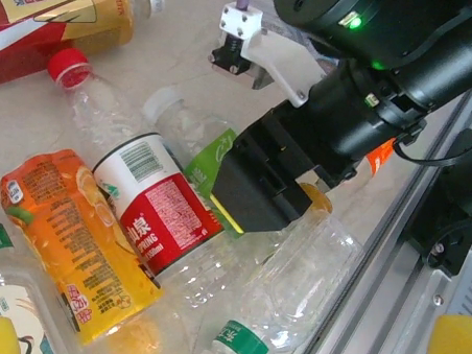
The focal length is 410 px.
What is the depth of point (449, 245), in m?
0.42
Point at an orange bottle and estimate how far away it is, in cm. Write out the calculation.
Position in the image: (74, 234)
Opposite edges: (29, 160), (124, 319)
Size in pixels = √((124 - 29)² + (319 - 160)²) = 185 px
Actual size ≈ 12.0 cm
Depth = focal length · actual size / size in pixels = 410 · 12.0 / 185 = 26.6 cm
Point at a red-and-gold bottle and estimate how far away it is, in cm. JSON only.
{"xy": [39, 9], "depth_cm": 30.8}
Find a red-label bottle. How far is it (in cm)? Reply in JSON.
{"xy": [158, 207], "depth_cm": 28.4}
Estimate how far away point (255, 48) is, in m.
0.25
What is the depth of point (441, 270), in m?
0.42
